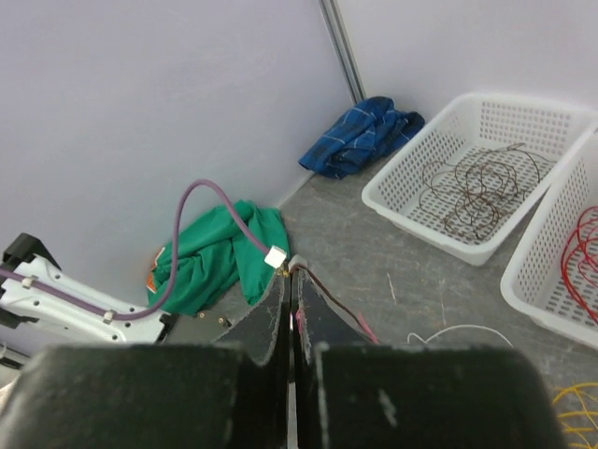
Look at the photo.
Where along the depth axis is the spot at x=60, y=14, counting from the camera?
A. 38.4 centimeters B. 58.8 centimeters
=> B. 58.8 centimeters
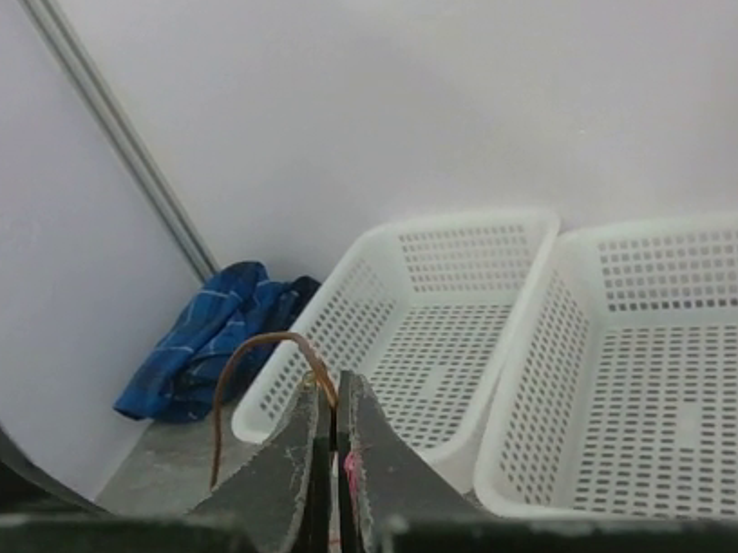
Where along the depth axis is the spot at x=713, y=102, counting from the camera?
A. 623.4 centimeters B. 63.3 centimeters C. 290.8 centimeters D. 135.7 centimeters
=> B. 63.3 centimeters
